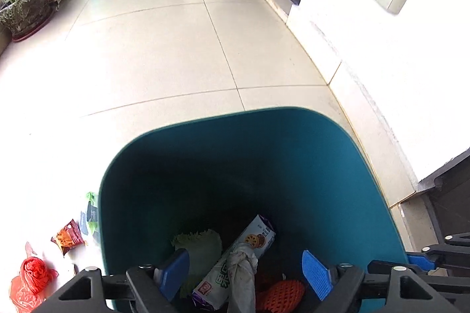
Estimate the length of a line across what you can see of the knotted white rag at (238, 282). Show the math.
Real span ~ 3.3 cm
Edge pixels: (229, 282), (254, 282)
Apparent span = 254 - 229 = 25 px
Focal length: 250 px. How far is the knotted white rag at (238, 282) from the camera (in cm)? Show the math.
Distance from the camera = focal length * real span / apparent span = 250 * 3.3 / 25 = 33.0 cm
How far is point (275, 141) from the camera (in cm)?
24.7
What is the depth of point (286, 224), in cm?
37.0
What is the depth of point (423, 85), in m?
0.371
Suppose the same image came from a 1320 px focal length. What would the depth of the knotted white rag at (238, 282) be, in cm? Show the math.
Distance from the camera = focal length * real span / apparent span = 1320 * 3.3 / 25 = 174.2 cm
